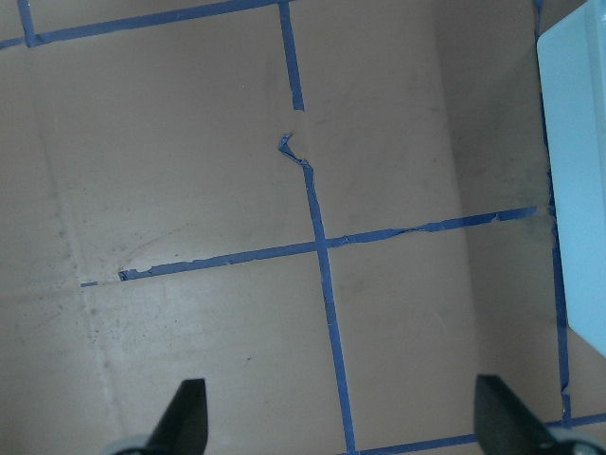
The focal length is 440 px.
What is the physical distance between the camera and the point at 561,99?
390mm

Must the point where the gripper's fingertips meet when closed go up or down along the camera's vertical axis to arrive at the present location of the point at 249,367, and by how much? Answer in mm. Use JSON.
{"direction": "down", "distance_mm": 92}

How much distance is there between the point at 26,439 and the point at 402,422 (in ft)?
1.363

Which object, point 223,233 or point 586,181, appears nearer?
point 586,181

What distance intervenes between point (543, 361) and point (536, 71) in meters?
0.300

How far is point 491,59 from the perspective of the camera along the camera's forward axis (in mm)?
420

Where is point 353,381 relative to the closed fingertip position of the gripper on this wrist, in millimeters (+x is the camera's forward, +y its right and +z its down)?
(311, 38, 109)

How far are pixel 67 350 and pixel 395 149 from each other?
40.1 centimetres

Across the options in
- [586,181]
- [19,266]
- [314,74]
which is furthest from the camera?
[19,266]

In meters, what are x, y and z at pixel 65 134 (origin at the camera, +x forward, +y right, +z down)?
(0.429, -0.239, -0.089)

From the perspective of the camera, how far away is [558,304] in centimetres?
45.8

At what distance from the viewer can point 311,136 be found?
1.413 feet

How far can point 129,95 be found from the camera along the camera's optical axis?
0.424 meters

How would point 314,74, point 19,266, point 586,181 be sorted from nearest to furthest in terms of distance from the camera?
point 586,181
point 314,74
point 19,266

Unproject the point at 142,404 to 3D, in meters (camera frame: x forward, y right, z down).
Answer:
(0.474, -0.180, 0.195)

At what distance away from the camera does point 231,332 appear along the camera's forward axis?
462mm

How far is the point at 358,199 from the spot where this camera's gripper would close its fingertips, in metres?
0.296

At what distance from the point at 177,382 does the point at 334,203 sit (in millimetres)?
256

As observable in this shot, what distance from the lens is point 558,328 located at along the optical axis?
0.462m

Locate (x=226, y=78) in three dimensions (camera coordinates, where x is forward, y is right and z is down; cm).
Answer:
(42.2, -7.9, -14.1)

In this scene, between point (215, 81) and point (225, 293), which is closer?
point (215, 81)

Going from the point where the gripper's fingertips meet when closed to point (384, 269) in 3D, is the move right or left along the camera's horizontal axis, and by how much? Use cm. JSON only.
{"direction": "right", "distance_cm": 6.8}

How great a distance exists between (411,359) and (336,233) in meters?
0.159

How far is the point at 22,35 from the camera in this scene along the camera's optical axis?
0.414m

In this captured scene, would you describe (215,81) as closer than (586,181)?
No

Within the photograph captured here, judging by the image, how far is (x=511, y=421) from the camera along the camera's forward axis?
11.8 centimetres

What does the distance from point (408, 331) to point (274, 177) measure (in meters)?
0.214
